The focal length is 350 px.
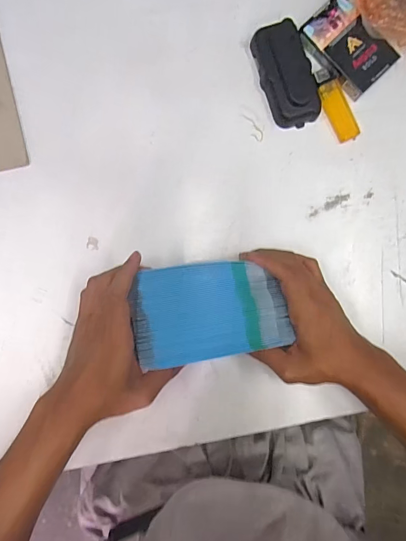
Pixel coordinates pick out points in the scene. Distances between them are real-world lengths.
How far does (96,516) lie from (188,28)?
0.551 metres

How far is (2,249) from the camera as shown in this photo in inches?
14.61

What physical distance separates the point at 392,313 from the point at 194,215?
0.243 meters

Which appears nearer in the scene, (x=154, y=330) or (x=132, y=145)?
(x=154, y=330)

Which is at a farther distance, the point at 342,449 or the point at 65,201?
the point at 342,449

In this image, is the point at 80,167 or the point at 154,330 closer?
the point at 154,330

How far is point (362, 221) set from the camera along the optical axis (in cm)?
38.8

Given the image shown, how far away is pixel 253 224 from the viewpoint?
1.252ft

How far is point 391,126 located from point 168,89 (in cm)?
25.1

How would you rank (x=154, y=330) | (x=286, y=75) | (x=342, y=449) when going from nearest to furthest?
(x=154, y=330) < (x=286, y=75) < (x=342, y=449)

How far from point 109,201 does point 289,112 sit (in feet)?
0.704

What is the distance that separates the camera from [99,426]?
0.370m

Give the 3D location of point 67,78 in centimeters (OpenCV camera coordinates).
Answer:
(-14.4, -20.4, 37.1)

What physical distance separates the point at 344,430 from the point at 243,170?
1.106 ft

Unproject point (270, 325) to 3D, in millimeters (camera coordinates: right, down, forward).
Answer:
(63, 51, 324)

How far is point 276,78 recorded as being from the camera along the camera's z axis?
0.364 metres

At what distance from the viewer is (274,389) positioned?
381mm

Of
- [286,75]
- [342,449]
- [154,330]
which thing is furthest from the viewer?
[342,449]

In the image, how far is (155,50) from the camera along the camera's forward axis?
38.1cm

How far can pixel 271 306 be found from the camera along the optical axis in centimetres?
32.3

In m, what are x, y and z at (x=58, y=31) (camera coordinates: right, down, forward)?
(-0.153, -0.254, 0.371)

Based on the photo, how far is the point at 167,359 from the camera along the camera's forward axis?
324 mm

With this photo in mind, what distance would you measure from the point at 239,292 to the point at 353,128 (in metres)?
0.227
